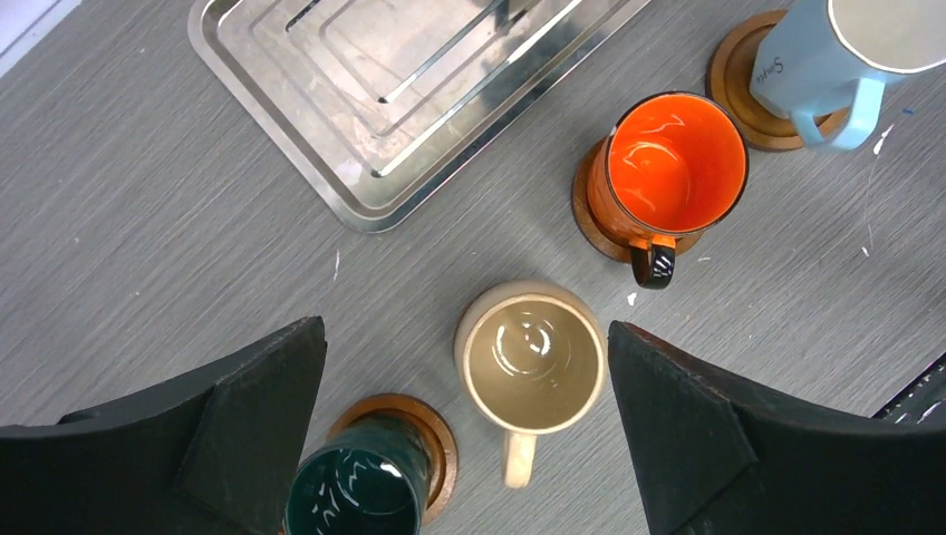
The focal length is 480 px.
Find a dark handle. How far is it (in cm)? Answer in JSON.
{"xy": [652, 261], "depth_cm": 30.5}
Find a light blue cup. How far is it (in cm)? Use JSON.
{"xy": [846, 47], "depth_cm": 26.6}
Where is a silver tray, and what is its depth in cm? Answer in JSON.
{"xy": [383, 84], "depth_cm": 40.2}
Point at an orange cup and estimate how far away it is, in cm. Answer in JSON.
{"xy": [668, 173], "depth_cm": 37.4}
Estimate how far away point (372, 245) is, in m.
0.399
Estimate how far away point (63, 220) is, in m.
0.415
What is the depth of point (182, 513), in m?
0.077
